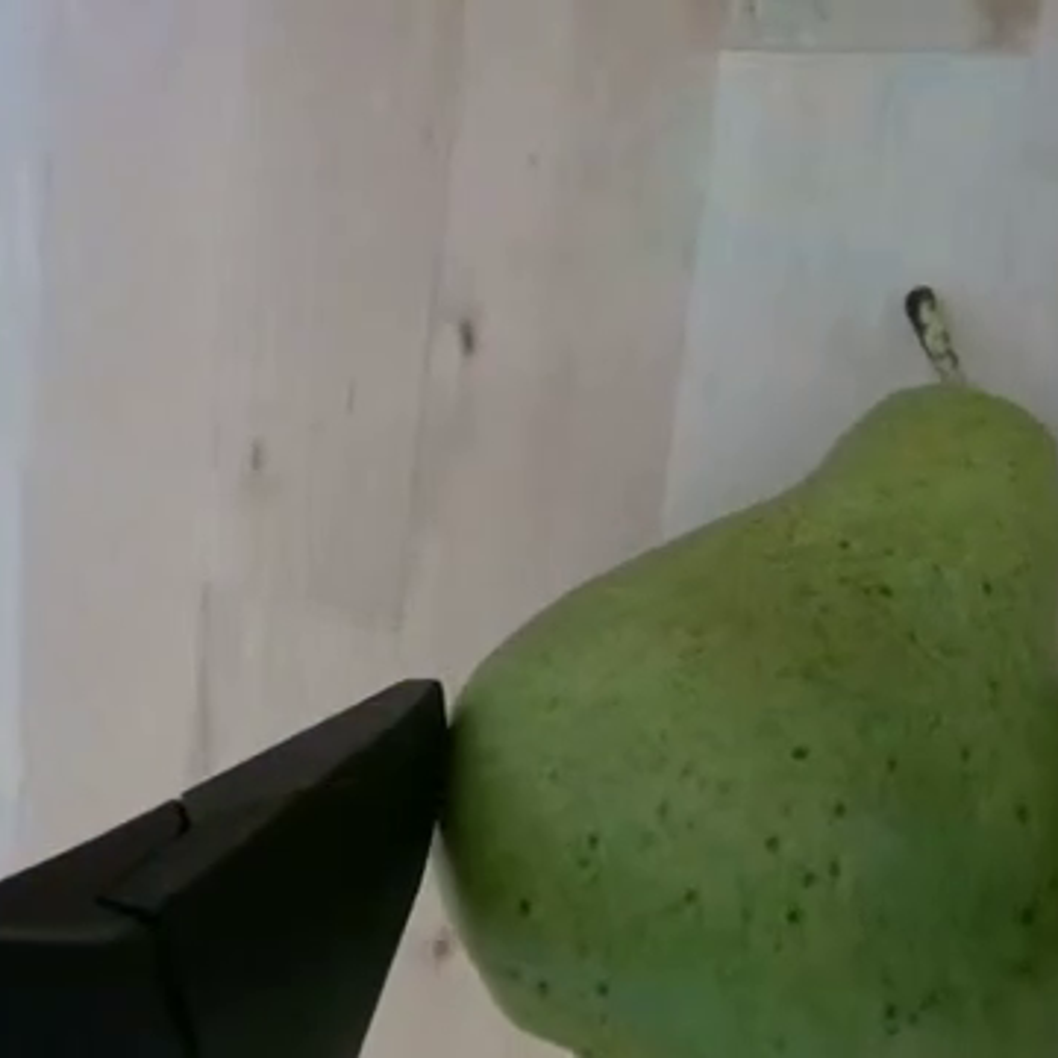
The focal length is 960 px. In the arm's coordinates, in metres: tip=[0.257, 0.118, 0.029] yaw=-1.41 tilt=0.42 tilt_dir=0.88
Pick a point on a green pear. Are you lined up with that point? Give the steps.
Green pear: at (789, 733)
Spot straight below the gripper: (763, 705)
Gap right in the image ~ 0.008 m
Gap up in the image ~ 0.003 m
Image right, in the arm's axes = (cos(yaw), sin(yaw)) = (cos(-1.41), sin(-1.41)) = (0.160, -0.987)
Image up, in the arm's axes = (-sin(yaw), cos(yaw)) = (0.987, 0.160)
Move = gap right * image right + gap up * image up = 0.008 * (0.160, -0.987) + 0.003 * (0.987, 0.160) = (0.004, -0.007) m
Goal = tip + move = (0.257, 0.118) + (0.004, -0.007) = (0.261, 0.111) m
Distance to move = sqrt(0.004**2 + (-0.007)**2) = 0.008 m
Lined up (within 0.02 m)? 0.008 < 0.02, so yes
